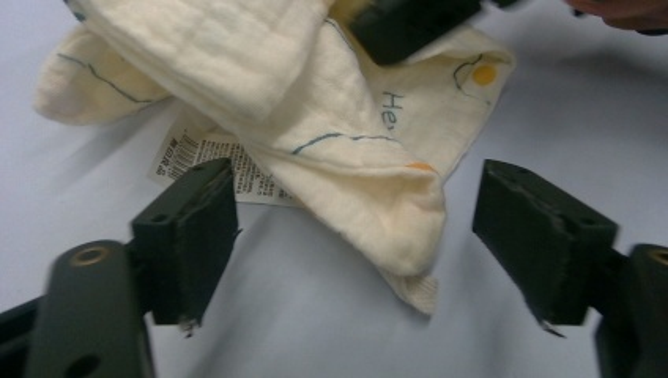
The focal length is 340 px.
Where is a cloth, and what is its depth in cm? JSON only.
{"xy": [358, 129], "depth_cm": 10.0}
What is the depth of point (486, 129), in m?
0.15
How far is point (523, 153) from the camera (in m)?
0.15
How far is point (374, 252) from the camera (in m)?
0.09
